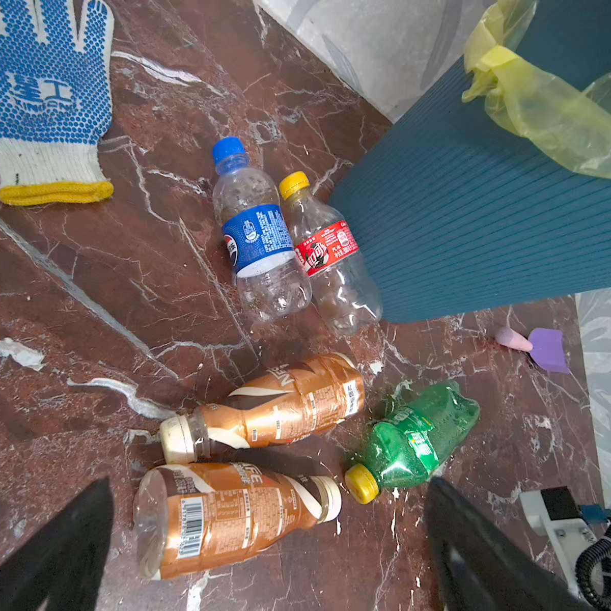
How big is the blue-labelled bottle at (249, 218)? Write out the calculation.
Physical size ~ 15.6 cm
Edge pixels: (221, 140), (284, 315)
Size in the image = sqrt((284 - 221)**2 + (315 - 140)**2) = 186 px
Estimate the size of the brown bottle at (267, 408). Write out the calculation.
Physical size ~ 16.5 cm
Edge pixels: (159, 437), (363, 383)
Size in the image = sqrt((363 - 159)**2 + (437 - 383)**2) = 211 px
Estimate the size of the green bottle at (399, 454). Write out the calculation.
Physical size ~ 15.2 cm
Edge pixels: (355, 498), (460, 395)
Size in the image = sqrt((460 - 355)**2 + (498 - 395)**2) = 147 px
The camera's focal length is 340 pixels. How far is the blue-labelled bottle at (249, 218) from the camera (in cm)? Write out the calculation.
Distance from the camera = focal length * physical size / size in the image = 340 * 15.6 / 186 = 28.5 cm
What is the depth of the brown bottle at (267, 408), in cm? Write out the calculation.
Distance from the camera = focal length * physical size / size in the image = 340 * 16.5 / 211 = 26.6 cm
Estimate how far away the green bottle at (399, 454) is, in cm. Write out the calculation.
Distance from the camera = focal length * physical size / size in the image = 340 * 15.2 / 147 = 35.2 cm
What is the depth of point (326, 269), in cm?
32.5
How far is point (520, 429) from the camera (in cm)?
51.3
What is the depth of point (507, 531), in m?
0.44
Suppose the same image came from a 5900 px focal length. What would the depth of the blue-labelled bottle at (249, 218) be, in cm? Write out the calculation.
Distance from the camera = focal length * physical size / size in the image = 5900 * 15.6 / 186 = 494.8 cm
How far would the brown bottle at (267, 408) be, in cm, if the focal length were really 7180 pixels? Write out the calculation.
Distance from the camera = focal length * physical size / size in the image = 7180 * 16.5 / 211 = 561.5 cm
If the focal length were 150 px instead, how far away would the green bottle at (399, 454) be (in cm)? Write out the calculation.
Distance from the camera = focal length * physical size / size in the image = 150 * 15.2 / 147 = 15.5 cm
